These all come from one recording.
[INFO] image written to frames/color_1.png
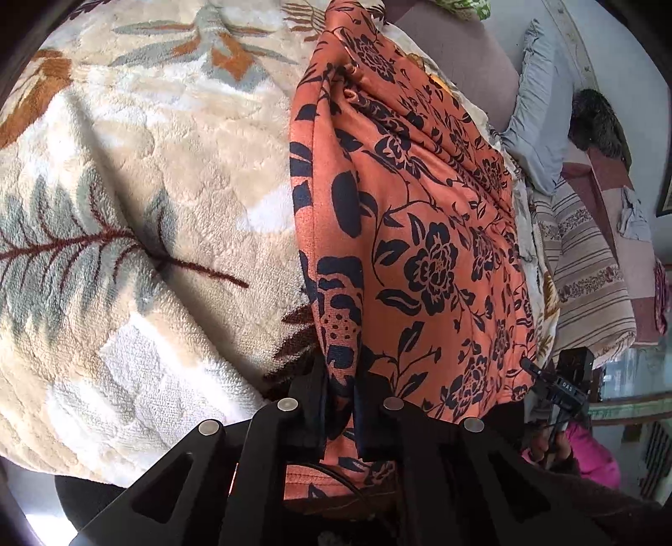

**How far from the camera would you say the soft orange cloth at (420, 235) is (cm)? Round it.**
18 centimetres

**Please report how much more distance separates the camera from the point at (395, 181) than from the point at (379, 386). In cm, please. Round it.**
9 centimetres

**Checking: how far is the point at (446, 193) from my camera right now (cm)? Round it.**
24 centimetres

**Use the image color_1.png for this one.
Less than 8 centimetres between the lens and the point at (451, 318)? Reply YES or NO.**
NO

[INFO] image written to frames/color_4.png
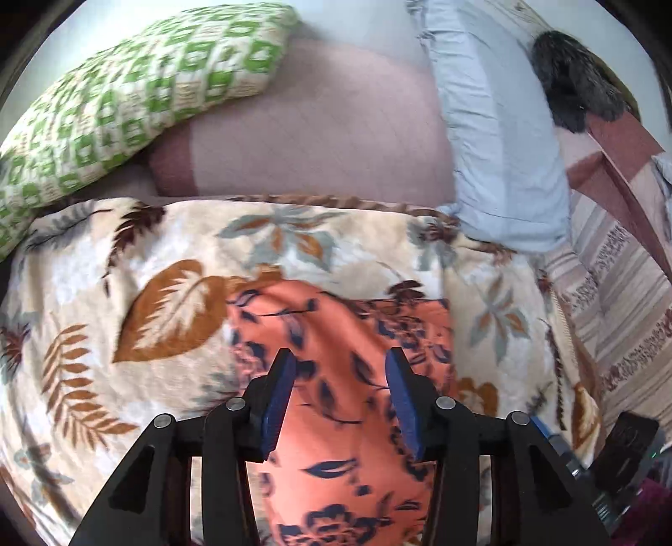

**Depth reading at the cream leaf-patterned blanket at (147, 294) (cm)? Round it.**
26 centimetres

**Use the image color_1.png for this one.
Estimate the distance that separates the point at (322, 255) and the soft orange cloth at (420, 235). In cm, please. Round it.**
10 centimetres

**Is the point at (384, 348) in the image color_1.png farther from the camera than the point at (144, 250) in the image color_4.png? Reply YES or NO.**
NO

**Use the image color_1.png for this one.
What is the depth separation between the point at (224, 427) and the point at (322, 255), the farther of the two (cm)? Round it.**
4 centimetres

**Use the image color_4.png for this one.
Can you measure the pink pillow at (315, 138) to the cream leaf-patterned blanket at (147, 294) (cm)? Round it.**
32 centimetres

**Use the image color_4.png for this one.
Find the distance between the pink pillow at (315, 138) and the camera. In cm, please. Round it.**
35 centimetres

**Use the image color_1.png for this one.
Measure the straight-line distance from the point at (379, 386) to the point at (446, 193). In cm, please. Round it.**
22 centimetres

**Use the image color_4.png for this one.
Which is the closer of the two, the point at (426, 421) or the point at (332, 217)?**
the point at (426, 421)

